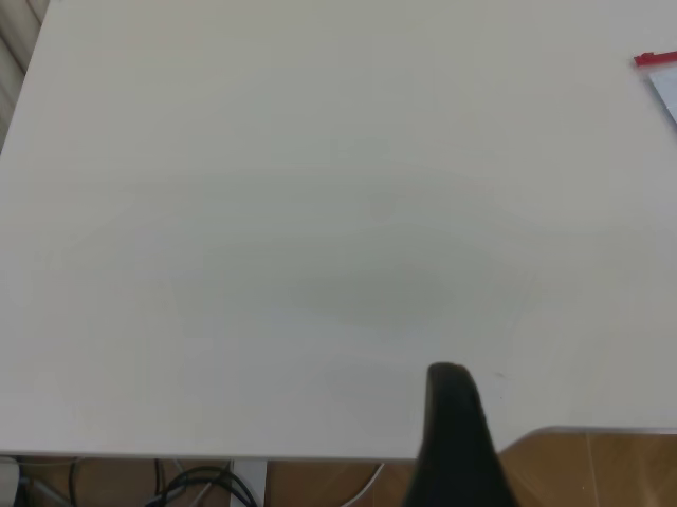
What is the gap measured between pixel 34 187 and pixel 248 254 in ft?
0.635

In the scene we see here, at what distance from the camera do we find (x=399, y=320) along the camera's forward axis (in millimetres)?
486

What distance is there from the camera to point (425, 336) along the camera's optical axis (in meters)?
0.480

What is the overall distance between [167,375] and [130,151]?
0.209 m

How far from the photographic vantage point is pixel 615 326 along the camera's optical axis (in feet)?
1.586

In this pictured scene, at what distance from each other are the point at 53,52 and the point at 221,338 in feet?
1.118

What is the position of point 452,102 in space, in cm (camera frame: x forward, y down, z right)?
(58.2, -14.2, 9.5)

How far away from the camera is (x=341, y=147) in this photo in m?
0.562

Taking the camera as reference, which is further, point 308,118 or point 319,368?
point 308,118

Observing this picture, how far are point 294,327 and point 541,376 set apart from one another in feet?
0.596

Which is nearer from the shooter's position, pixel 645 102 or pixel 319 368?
pixel 319 368

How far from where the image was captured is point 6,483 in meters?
1.111

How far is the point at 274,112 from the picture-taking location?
58.0 cm

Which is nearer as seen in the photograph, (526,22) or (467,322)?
(467,322)

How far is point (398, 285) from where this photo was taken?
50.0cm

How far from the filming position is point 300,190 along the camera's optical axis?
1.780 feet

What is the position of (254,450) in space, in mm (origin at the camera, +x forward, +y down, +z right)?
(99, 29, -14)

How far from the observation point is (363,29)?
622 mm

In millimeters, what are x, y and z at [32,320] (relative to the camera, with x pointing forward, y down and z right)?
(489, 45, -234)

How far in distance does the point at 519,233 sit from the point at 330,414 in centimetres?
21.0

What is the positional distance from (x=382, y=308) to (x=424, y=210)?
0.096 m
